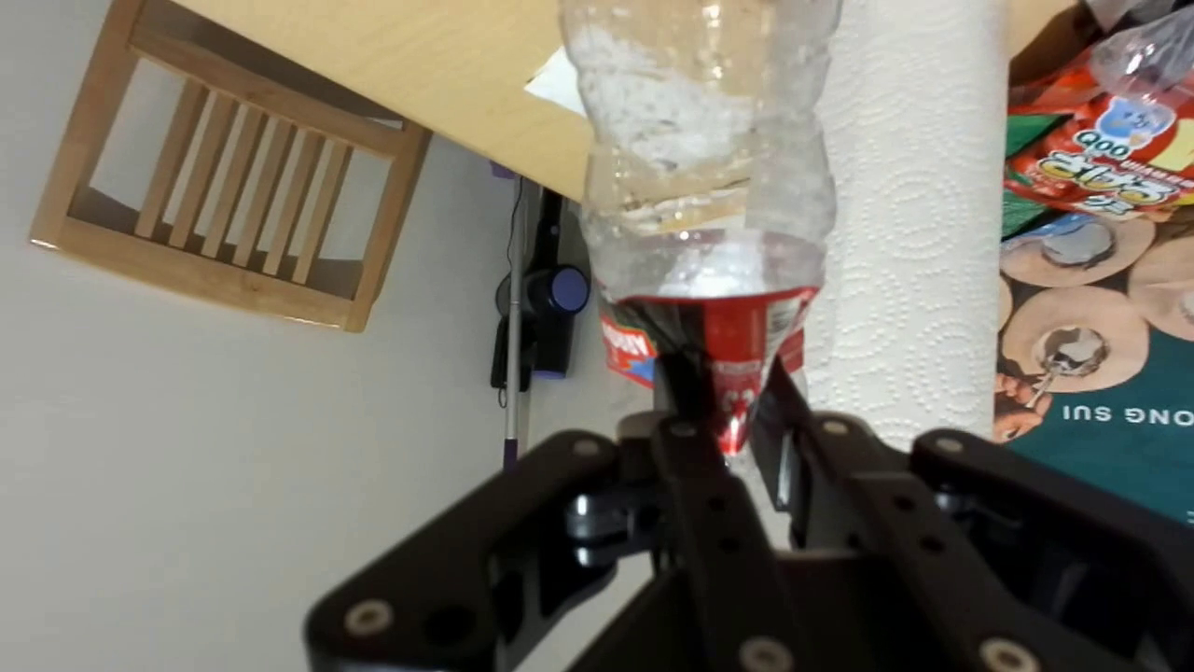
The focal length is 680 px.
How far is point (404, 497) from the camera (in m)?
1.256
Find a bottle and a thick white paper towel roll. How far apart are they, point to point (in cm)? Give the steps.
Bottle: at (706, 217), depth ~ 14.9 cm
Thick white paper towel roll: at (901, 328), depth ~ 30.5 cm
Difference across the image ~ 11.3 cm
Depth difference = 30.5 - 14.9 = 15.6 cm
Total distance = sqrt(difference across the image**2 + depth difference**2) = sqrt(11.3**2 + 15.6**2) = 19.3 cm
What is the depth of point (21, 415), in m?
0.939
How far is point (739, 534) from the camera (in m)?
0.092
